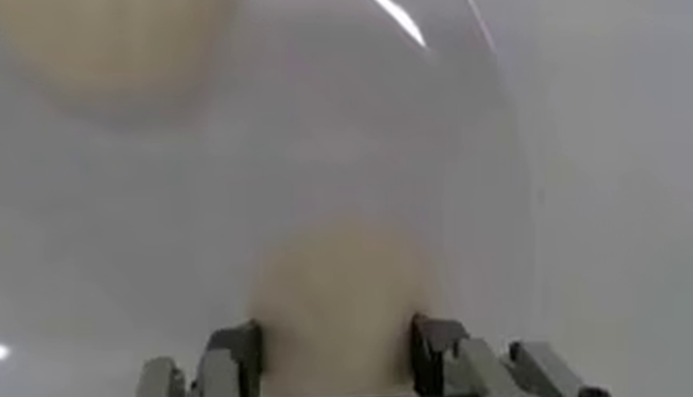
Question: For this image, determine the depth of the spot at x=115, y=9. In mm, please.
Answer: 212 mm

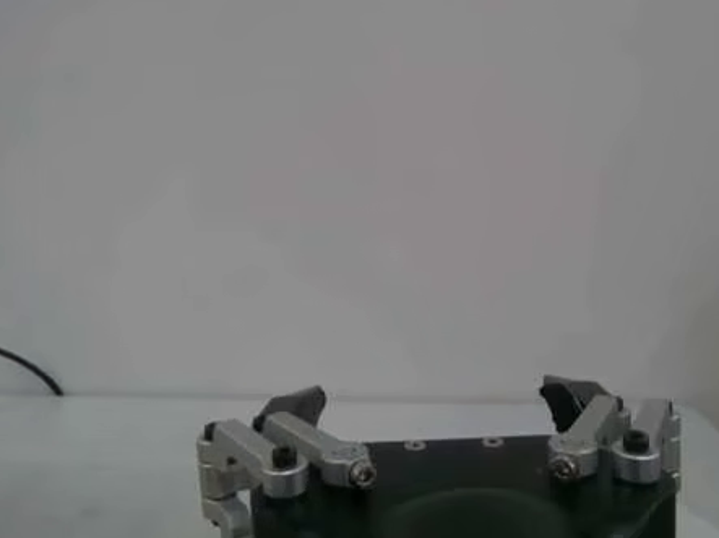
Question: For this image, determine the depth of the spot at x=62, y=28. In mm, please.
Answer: 577 mm

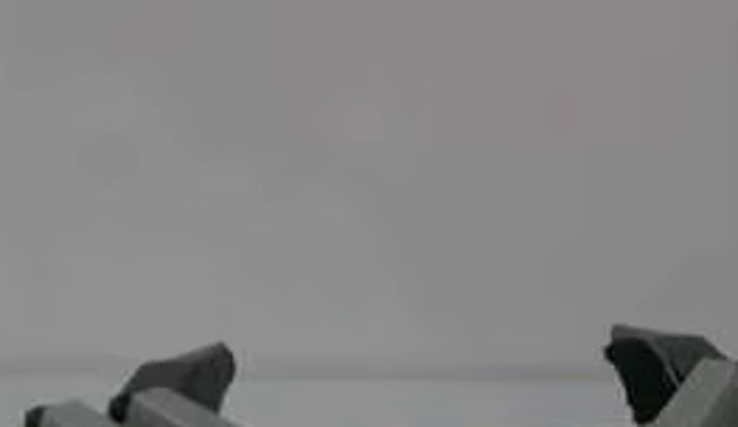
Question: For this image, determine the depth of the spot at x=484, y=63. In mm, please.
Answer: 540 mm

